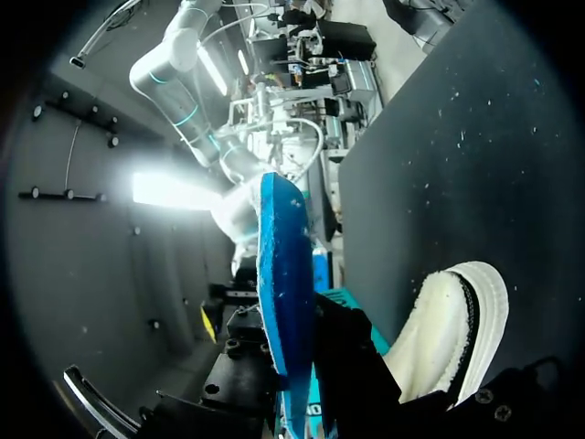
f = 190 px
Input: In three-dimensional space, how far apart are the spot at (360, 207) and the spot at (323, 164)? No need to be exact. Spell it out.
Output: eighty-six centimetres
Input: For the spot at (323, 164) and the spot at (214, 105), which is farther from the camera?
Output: the spot at (214, 105)
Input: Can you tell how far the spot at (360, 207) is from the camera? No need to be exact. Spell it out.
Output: forty-four centimetres
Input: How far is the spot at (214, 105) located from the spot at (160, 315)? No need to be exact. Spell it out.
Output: four hundred fifty-one centimetres
